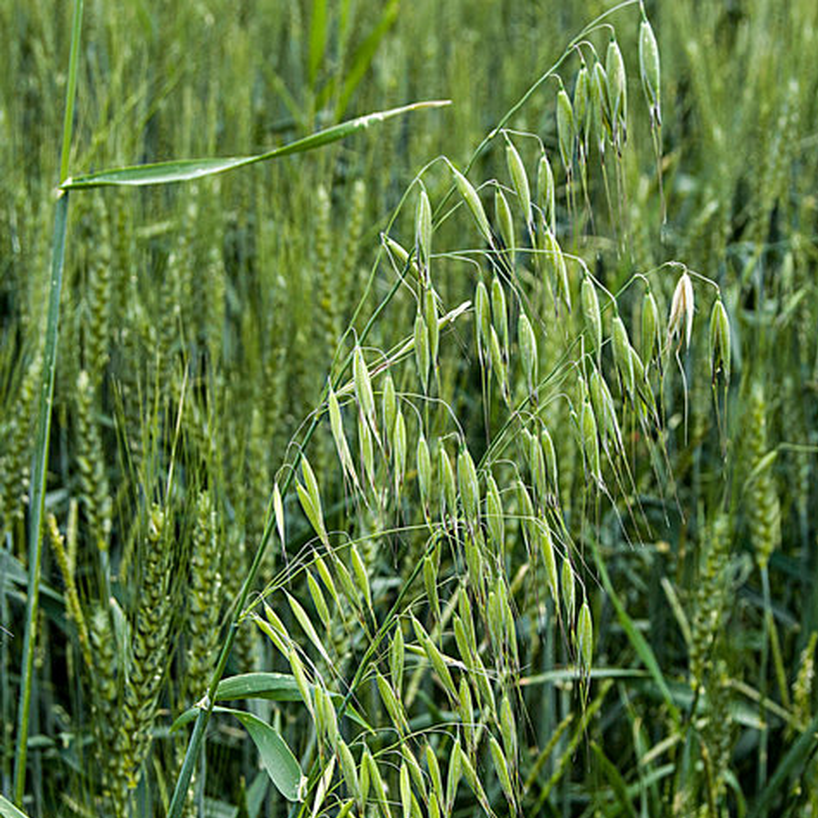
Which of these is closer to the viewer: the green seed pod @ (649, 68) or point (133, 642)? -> the green seed pod @ (649, 68)
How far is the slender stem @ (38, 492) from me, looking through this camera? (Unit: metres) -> 0.423 metres
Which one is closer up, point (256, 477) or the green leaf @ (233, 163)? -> the green leaf @ (233, 163)
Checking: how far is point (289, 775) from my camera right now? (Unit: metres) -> 0.405 metres
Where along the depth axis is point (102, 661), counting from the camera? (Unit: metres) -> 0.481 metres
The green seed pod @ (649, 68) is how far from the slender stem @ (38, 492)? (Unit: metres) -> 0.188 metres
